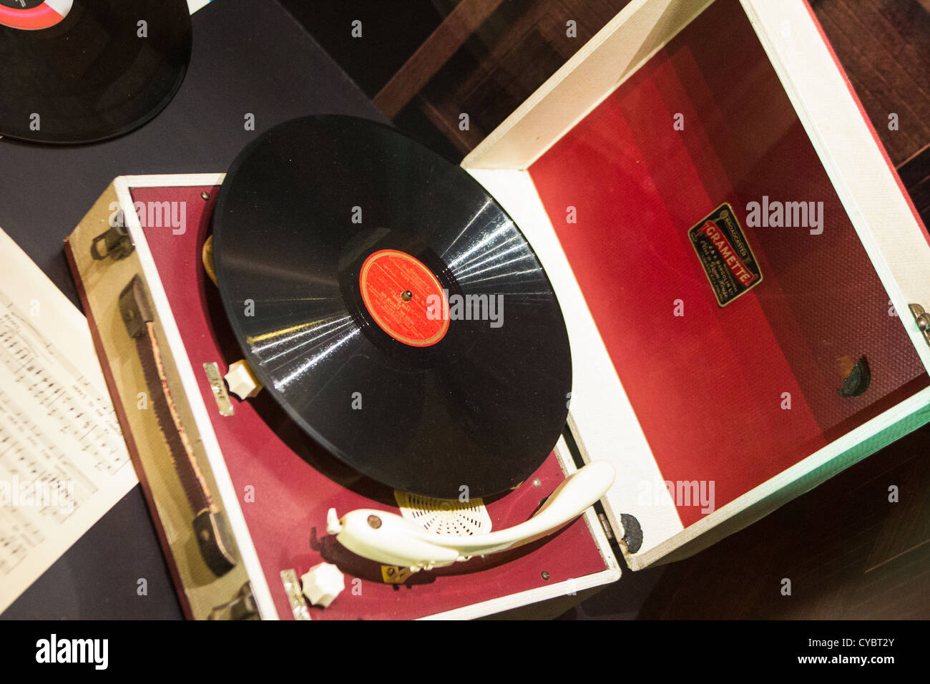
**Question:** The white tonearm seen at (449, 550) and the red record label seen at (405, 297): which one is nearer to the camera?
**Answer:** The white tonearm.

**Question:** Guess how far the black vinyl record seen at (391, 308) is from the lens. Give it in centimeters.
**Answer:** 71.5 cm.

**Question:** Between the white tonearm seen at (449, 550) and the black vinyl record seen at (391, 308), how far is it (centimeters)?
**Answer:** 18.4 cm.

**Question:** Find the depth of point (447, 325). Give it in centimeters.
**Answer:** 73.8 cm.

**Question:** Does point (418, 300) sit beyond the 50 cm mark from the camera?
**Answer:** Yes.

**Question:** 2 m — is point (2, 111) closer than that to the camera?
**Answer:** Yes.

